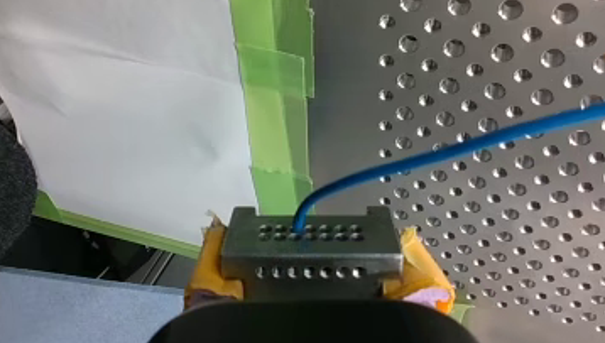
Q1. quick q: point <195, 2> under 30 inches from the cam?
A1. yes

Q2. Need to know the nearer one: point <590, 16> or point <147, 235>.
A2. point <590, 16>

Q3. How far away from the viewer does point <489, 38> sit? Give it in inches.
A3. 8.6

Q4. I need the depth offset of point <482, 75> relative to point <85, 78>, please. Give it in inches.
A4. -4.9

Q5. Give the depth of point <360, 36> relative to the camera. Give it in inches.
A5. 9.5

